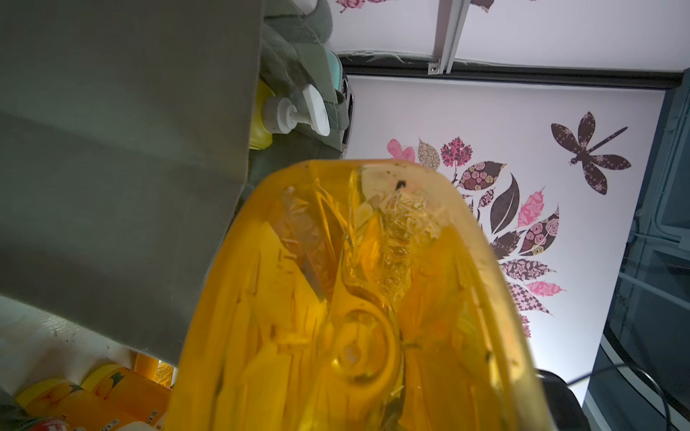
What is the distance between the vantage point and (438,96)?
0.725 m

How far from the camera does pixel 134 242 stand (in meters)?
0.140

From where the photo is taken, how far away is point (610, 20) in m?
0.444

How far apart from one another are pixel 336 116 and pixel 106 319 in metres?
0.236

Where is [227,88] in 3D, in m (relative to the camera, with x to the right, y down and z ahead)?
(-0.061, -0.057, 0.123)

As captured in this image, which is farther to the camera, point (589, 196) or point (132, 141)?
point (589, 196)

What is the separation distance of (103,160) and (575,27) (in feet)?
2.458

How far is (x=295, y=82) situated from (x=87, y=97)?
15.3cm

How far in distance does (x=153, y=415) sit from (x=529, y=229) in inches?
34.07

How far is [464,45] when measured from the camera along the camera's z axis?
1.949 ft

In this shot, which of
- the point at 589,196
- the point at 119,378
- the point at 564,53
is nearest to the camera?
the point at 119,378

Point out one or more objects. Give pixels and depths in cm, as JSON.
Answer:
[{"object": "yellow AXE pump bottle", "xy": [260, 123], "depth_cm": 25.1}]

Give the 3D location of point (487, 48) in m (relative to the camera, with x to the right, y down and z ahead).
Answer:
(0.346, -0.367, 0.595)

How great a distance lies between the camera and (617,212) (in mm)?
623

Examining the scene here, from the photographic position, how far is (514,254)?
0.696m

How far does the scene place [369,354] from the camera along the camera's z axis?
6.1cm

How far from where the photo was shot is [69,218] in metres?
0.140
